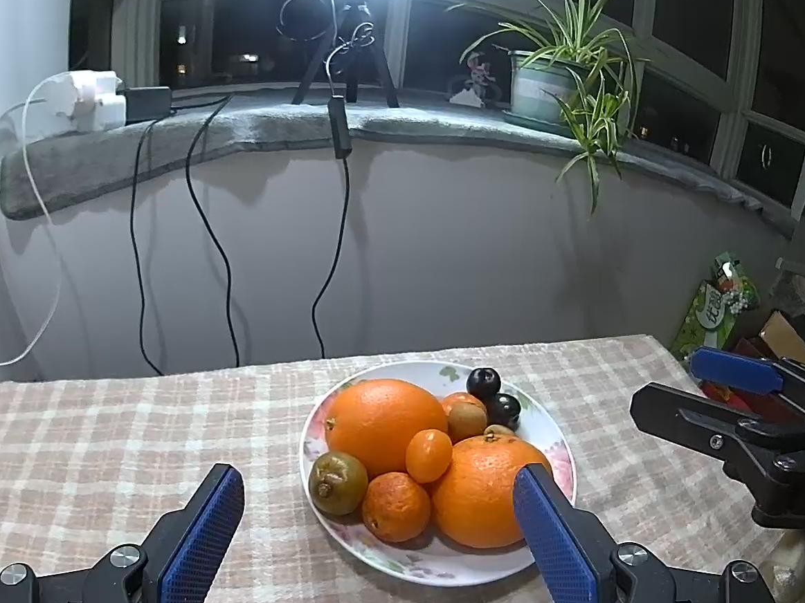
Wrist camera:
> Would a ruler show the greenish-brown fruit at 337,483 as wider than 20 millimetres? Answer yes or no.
Yes.
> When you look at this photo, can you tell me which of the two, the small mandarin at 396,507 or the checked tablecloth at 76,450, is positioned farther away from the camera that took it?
That would be the checked tablecloth.
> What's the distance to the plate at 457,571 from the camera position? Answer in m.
The camera is 0.201 metres from the plate at 457,571.
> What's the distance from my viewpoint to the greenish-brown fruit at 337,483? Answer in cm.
Roughly 20.8 centimetres from the viewpoint.
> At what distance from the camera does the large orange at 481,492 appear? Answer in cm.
I'd estimate 20.4 centimetres.
